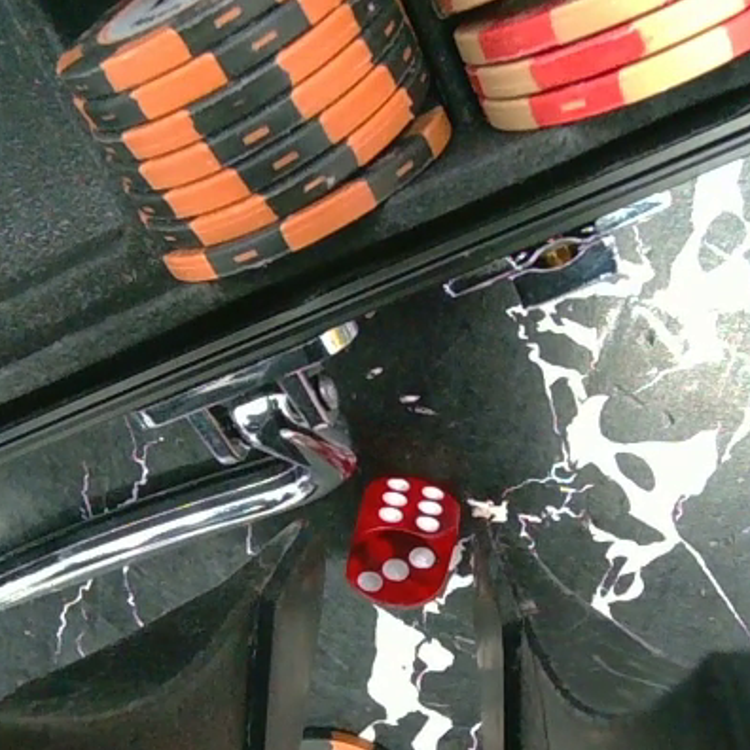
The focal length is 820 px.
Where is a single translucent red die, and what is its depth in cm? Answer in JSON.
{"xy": [404, 540], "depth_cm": 15.0}
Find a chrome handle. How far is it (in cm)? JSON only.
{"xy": [105, 550], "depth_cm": 15.6}
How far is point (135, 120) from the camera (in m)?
0.086
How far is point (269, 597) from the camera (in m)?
0.106
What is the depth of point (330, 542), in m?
0.163
